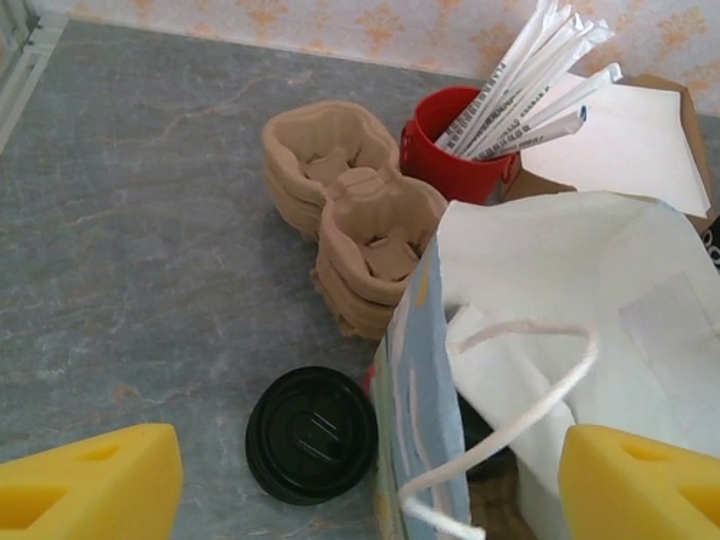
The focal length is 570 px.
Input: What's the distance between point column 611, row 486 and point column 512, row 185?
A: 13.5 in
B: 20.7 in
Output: B
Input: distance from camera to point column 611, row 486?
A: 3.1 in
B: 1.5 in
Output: A
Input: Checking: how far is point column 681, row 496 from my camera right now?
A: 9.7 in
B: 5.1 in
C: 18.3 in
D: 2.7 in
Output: D
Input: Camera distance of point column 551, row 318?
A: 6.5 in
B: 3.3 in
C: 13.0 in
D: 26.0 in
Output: C
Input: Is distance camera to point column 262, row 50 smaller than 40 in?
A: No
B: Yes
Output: B
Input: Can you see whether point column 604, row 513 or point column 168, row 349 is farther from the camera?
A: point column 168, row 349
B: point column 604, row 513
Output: A
